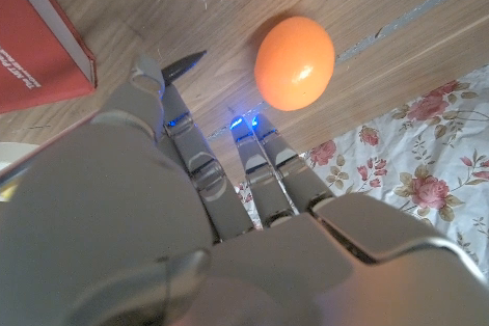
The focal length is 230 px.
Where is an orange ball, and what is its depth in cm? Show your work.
Location: (294, 71)
Edge pixels: (260, 47), (328, 81)
Span in pixels = √((328 − 260)² + (81 − 47)²) = 76 px
Actual span ≈ 6.9 cm
Depth = focal length × actual span / span in pixels = 230 × 6.9 / 76 = 20.9 cm
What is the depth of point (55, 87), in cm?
17.5
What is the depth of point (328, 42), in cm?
20.3
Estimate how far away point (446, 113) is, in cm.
43.4
